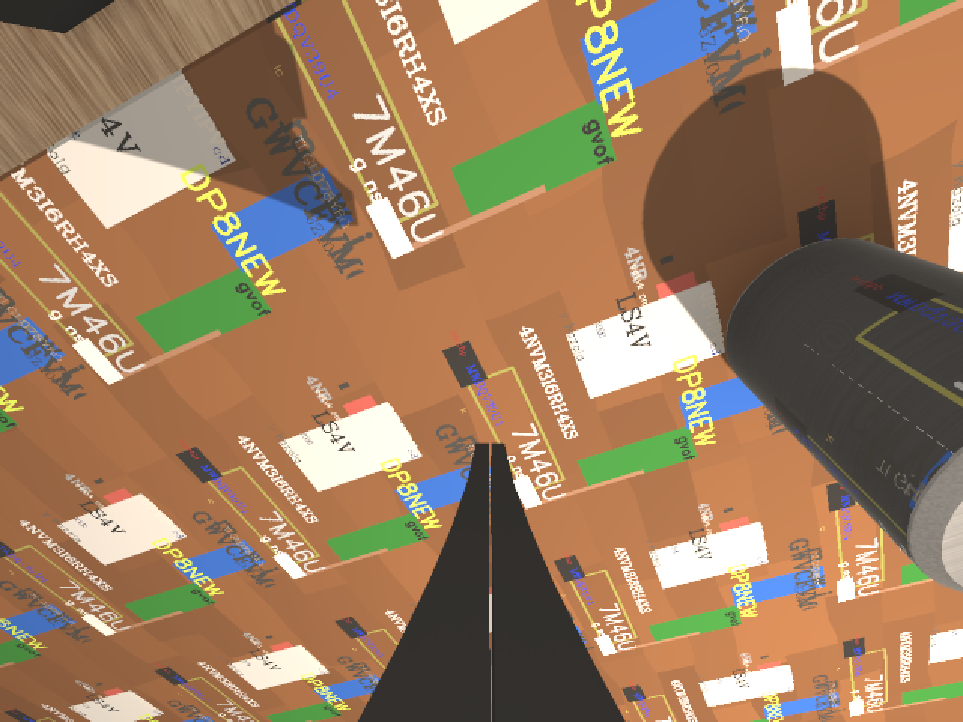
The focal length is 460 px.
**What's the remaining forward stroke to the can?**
20 mm.

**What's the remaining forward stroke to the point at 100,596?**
73 mm.

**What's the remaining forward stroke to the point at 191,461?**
85 mm.

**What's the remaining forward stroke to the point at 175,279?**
95 mm.

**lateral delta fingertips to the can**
Right by 106 mm.

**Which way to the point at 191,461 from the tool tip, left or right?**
Left.

